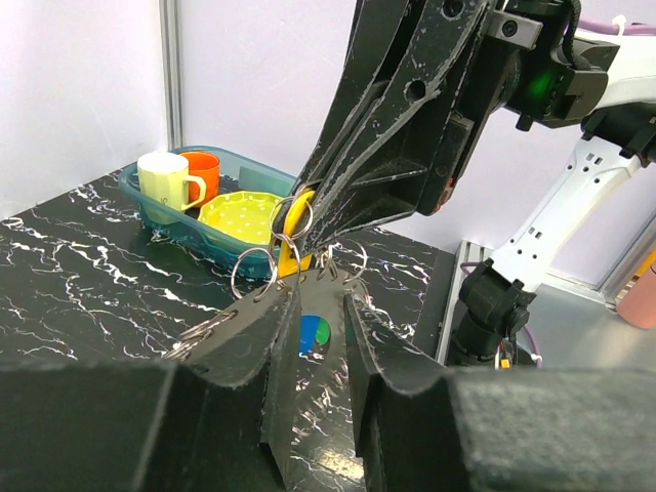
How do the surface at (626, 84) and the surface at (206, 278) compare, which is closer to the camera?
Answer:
the surface at (626, 84)
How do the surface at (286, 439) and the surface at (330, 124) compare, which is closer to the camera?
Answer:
the surface at (286, 439)
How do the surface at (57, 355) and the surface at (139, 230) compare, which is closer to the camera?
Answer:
the surface at (57, 355)
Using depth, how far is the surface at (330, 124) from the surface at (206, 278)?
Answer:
around 522 mm
